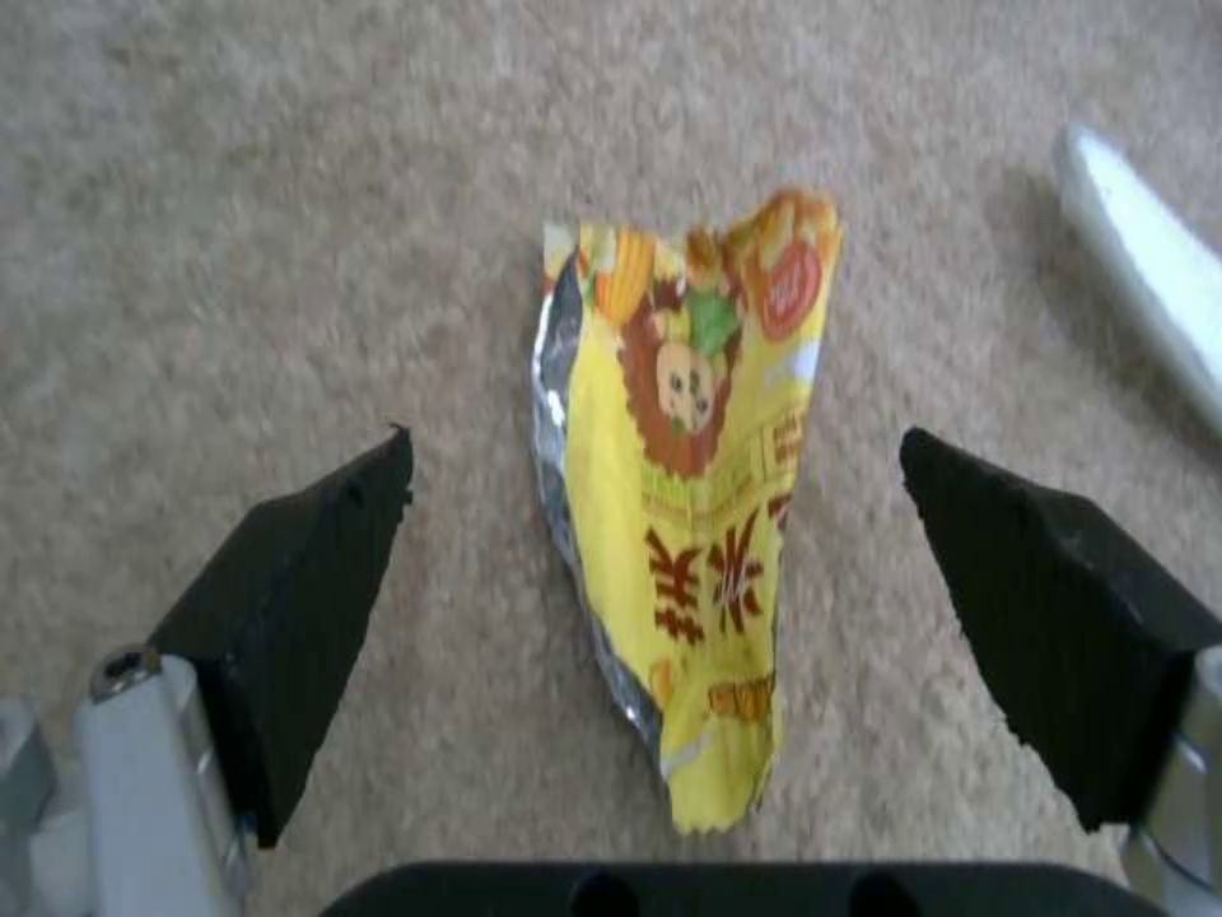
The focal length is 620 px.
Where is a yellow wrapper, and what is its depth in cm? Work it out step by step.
Location: (686, 511)
Opposite edges: (539, 486), (786, 516)
Apparent size = √((786 - 539)² + (516 - 486)²) = 249 px
Physical size ≈ 6.1 cm
Depth = focal length × physical size / apparent size = 620 × 6.1 / 249 = 15.2 cm
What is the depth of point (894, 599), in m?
0.180
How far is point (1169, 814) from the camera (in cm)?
7.3
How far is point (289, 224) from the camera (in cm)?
18.5
